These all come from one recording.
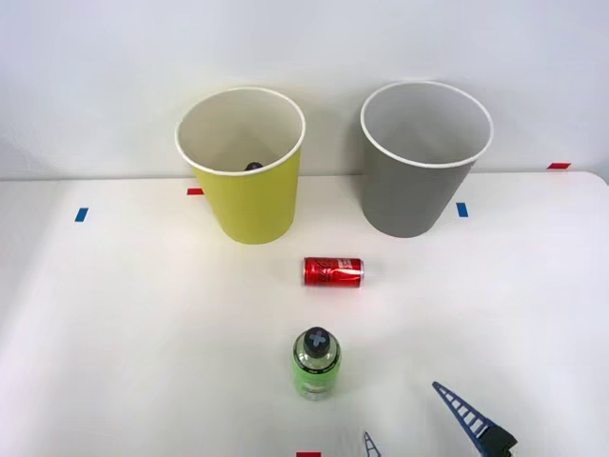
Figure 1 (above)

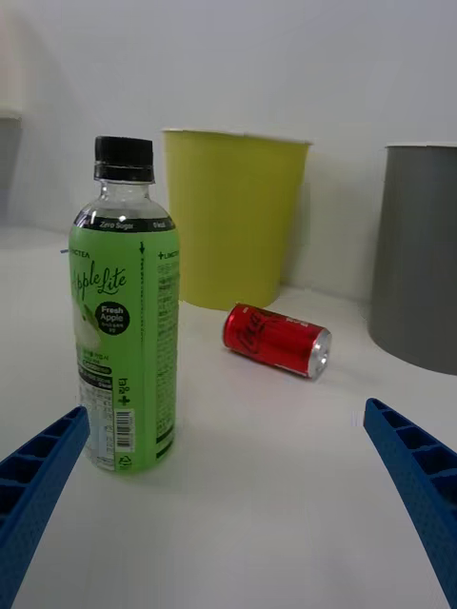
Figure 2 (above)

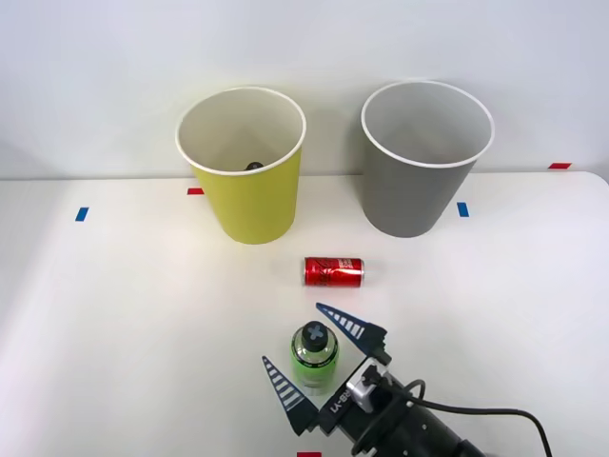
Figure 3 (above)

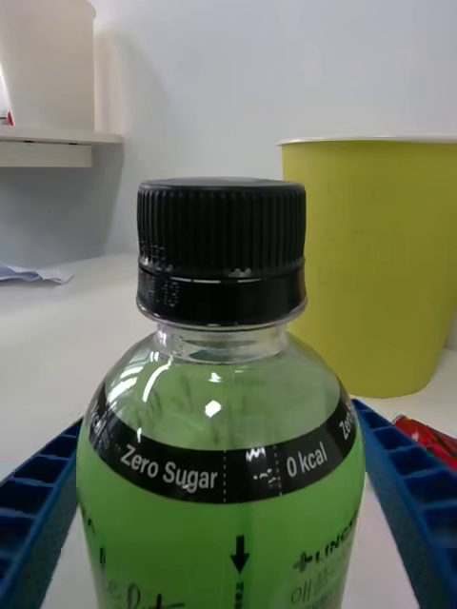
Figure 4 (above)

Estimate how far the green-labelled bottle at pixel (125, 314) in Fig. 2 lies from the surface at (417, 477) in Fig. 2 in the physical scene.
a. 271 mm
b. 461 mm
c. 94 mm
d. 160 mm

d.

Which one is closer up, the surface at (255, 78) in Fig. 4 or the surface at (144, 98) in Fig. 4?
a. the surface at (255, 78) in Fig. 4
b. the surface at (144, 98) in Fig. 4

a.

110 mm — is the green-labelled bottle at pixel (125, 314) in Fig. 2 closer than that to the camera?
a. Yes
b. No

b.

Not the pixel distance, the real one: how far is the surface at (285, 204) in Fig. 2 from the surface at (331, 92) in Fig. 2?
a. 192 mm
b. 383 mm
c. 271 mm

a.

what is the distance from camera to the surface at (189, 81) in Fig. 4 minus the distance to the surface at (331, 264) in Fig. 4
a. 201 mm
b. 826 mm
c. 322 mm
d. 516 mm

c.

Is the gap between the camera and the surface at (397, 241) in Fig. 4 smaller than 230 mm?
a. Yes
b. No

b.

